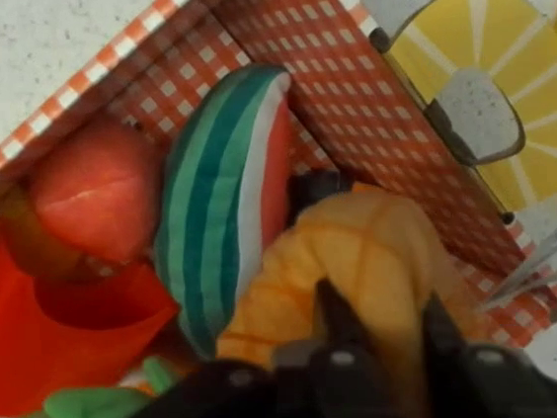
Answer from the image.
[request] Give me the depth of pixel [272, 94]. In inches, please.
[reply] Close to 10.6 inches.
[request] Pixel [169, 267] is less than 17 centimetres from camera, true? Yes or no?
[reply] No.
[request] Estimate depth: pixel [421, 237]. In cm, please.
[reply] 17.4 centimetres.
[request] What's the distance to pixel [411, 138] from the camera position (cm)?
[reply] It's about 25.0 centimetres away.
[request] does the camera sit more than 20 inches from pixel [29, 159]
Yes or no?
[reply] No.
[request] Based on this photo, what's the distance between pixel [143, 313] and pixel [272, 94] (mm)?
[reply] My estimate is 99 millimetres.
